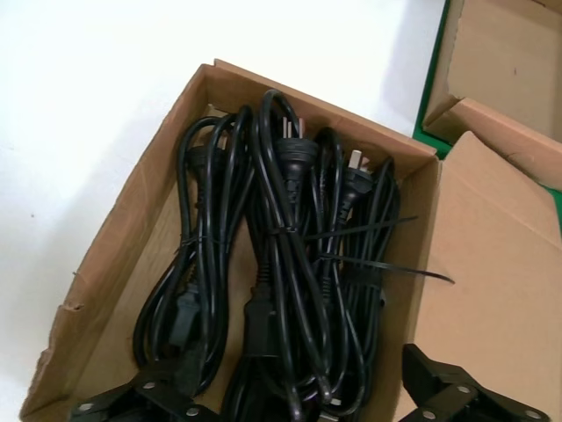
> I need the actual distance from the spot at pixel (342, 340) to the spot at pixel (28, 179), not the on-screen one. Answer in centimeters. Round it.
roughly 25 cm
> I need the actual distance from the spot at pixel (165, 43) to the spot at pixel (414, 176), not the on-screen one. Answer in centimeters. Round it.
roughly 24 cm
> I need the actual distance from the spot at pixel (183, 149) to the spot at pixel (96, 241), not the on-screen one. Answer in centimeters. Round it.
roughly 9 cm
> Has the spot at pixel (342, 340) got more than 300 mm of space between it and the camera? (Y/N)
N.
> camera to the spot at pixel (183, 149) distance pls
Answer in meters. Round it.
Roughly 0.25 m from the viewpoint.
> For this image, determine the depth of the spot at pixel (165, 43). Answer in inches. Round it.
Depth: 12 in.
